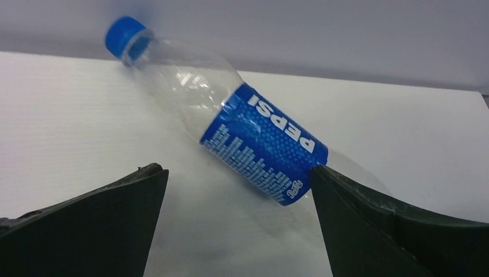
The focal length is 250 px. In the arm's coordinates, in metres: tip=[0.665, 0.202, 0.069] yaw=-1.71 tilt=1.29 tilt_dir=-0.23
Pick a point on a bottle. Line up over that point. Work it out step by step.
Bottle: at (231, 120)
Where the gripper would land: (216, 186)
Error right in the picture ~ -0.005 m (measured in the arm's xy plane; from this camera angle, the point appears right of the landing spot)
Error up in the picture ~ 0.030 m
Picture right, in the arm's axes = (cos(yaw), sin(yaw)) = (cos(-1.71), sin(-1.71)) = (-0.139, -0.990)
Picture up, in the arm's axes = (-sin(yaw), cos(yaw)) = (0.990, -0.139)
Move = error right * picture right + error up * picture up = -0.005 * (-0.139, -0.990) + 0.030 * (0.990, -0.139) = (0.030, 0.001) m
Target = tip + move = (0.665, 0.202) + (0.030, 0.001) = (0.695, 0.203) m
Distance to move = sqrt(0.030**2 + 0.001**2) = 0.030 m
Lined up before moving (within 0.02 m)? 0.030 >= 0.02, so no
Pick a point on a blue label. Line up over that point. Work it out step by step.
Blue label: at (254, 137)
Where the gripper would land: (216, 186)
Error right in the picture ~ 0.008 m
Error up in the picture ~ 0.020 m
Picture right, in the arm's axes = (cos(yaw), sin(yaw)) = (cos(-1.71), sin(-1.71)) = (-0.139, -0.990)
Picture up, in the arm's axes = (-sin(yaw), cos(yaw)) = (0.990, -0.139)
Move = error right * picture right + error up * picture up = 0.008 * (-0.139, -0.990) + 0.020 * (0.990, -0.139) = (0.019, -0.011) m
Target = tip + move = (0.665, 0.202) + (0.019, -0.011) = (0.684, 0.191) m
Distance to move = sqrt(0.019**2 + (-0.011)**2) = 0.022 m
Lined up before moving (within 0.02 m)? 0.022 >= 0.02, so no
